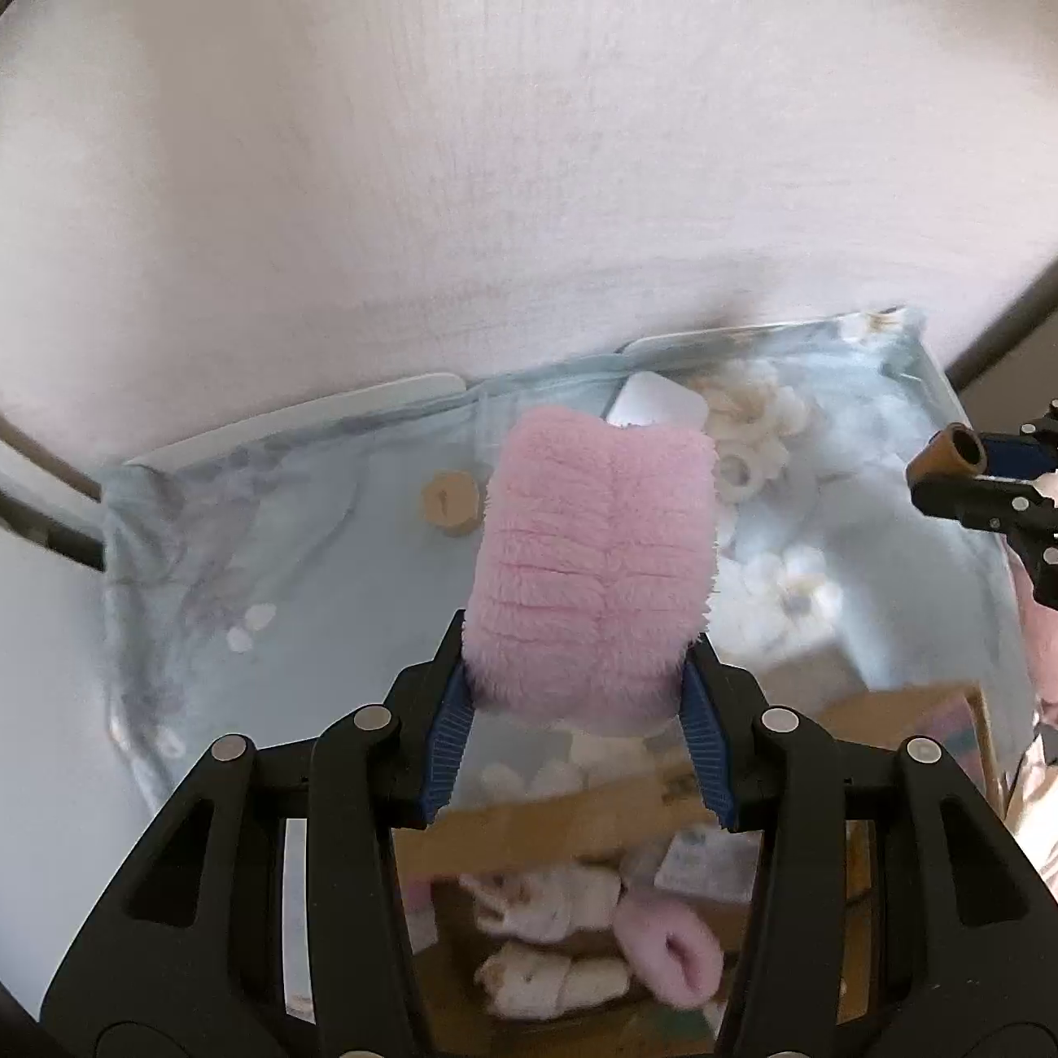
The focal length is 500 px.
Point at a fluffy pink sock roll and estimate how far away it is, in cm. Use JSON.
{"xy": [592, 582], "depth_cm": 11.0}
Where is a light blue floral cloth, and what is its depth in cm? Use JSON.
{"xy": [334, 608], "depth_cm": 29.5}
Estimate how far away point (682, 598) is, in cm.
11.3
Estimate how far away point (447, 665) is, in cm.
9.9
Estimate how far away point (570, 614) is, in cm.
10.8
